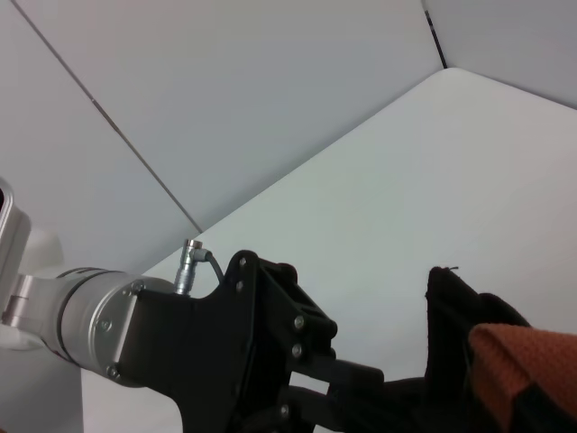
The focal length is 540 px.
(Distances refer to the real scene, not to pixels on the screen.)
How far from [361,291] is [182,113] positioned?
310 millimetres

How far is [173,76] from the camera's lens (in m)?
0.62

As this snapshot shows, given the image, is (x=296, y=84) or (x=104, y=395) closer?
(x=104, y=395)

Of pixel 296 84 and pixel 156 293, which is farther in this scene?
pixel 296 84

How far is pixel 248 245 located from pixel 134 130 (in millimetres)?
188

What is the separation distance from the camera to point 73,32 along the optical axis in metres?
0.57

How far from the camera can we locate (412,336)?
440 mm

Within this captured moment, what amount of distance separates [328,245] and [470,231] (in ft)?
0.48

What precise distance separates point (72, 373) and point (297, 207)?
40.4 cm

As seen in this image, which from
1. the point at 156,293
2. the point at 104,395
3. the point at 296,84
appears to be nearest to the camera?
the point at 156,293

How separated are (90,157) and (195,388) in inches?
20.68

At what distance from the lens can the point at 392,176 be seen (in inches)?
24.08

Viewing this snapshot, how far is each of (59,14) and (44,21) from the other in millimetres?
16

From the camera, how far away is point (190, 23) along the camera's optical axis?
60.6cm

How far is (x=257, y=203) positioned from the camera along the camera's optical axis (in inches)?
27.87

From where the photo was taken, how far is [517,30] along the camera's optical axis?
55.9 cm

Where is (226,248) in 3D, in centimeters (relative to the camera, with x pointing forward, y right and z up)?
(66.4, -8.3, -3.7)

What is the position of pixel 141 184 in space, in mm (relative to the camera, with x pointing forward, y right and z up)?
(673, -188, 41)

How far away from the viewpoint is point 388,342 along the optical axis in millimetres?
447

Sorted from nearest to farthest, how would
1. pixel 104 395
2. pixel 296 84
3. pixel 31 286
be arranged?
1. pixel 31 286
2. pixel 104 395
3. pixel 296 84

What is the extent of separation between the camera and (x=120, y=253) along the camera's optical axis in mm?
706

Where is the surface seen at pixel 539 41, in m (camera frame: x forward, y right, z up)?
(0.537, 0.238, 0.173)

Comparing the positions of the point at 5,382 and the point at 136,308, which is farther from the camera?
the point at 5,382
